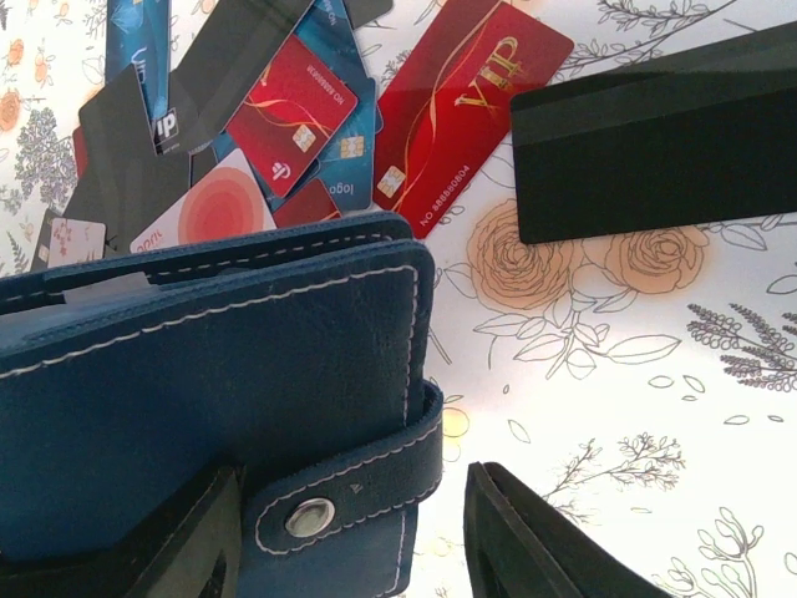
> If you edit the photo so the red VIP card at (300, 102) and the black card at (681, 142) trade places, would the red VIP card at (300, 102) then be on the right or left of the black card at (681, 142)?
Right
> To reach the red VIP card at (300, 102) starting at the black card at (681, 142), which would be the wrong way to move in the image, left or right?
Right
